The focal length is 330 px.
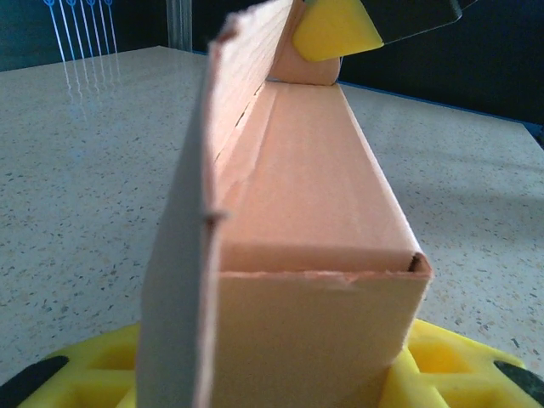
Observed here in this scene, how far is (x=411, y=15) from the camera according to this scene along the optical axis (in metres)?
0.134

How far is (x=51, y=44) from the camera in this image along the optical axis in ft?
1.652

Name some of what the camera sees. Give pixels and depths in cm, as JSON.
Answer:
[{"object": "box", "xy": [314, 170], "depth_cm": 7.4}]

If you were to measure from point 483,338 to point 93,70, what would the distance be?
57.9cm

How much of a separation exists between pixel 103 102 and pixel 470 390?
0.440 metres

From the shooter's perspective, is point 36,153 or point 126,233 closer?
point 126,233

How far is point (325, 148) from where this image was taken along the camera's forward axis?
0.086 meters

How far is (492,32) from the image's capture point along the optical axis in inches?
20.85

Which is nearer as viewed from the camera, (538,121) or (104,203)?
(104,203)

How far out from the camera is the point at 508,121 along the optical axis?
1.728 feet

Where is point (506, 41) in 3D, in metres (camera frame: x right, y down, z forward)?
(0.377, -0.261, 0.527)

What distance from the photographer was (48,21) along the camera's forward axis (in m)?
0.490

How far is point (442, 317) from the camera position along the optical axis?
0.182 metres

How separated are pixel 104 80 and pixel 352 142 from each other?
0.484 meters

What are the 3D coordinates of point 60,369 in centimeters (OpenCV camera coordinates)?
(-3.9, 3.1, 6.0)

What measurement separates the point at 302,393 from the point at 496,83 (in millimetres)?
670

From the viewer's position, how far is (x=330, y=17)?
140mm

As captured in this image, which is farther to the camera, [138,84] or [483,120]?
[483,120]
